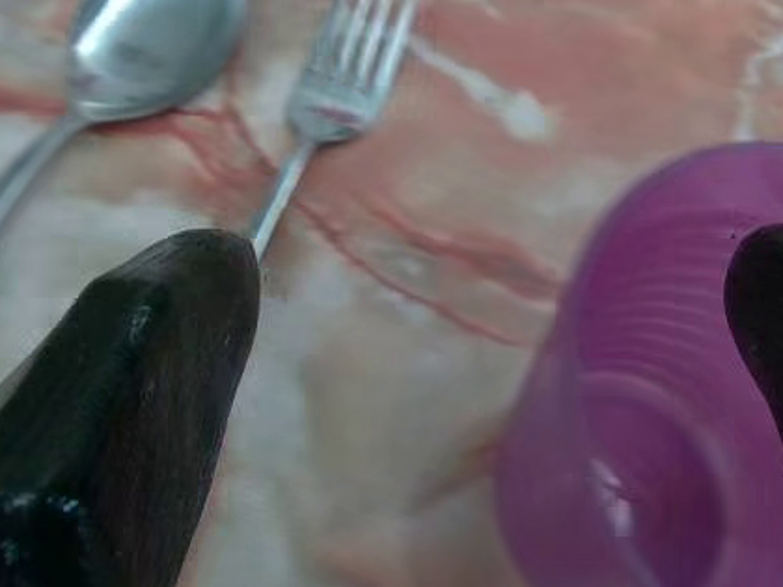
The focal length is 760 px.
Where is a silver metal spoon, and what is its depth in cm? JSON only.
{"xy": [84, 97], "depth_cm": 18.4}
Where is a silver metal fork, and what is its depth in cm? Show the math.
Position in the image: (342, 97)
Opposite edges: (291, 99), (366, 131)
Apparent span = √((366 − 291)² + (131 − 99)²) = 82 px
Physical span ≈ 2.2 cm
Depth = focal length × physical span / apparent span = 760 × 2.2 / 82 = 20.4 cm
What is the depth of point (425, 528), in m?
0.155
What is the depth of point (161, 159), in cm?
18.8
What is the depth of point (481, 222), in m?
0.195
